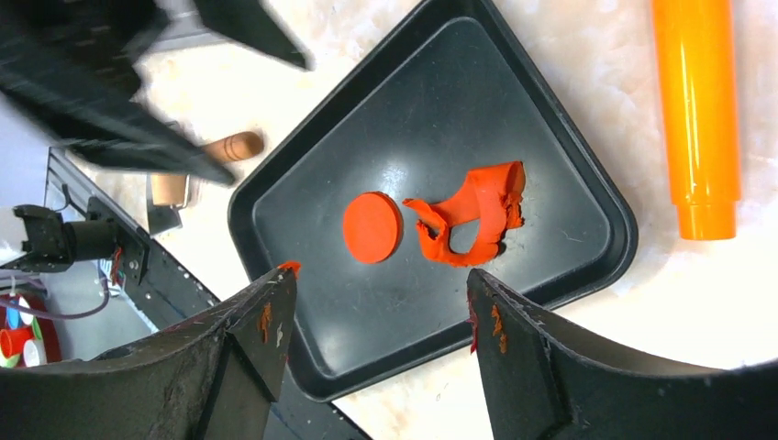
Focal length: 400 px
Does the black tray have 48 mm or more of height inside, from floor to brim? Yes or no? No
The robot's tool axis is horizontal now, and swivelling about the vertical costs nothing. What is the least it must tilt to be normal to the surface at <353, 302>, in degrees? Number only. 90
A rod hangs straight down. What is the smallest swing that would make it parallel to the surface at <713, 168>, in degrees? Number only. 77
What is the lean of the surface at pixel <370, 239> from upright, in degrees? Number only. 88
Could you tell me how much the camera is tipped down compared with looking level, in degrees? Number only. 57
